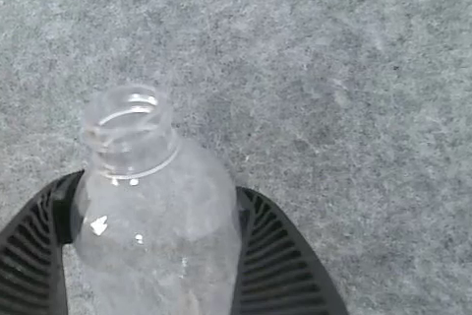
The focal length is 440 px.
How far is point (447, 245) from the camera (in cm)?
17.7
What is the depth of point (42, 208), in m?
0.12
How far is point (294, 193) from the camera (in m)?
0.20
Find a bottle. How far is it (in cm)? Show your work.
Pixel: (155, 226)
Endpoints: (72, 220), (237, 220)
Span in the image = 237 − 72 = 165 px
Actual span ≈ 4.6 cm
Distance from the camera = focal length × actual span / span in the image = 440 × 4.6 / 165 = 12.3 cm
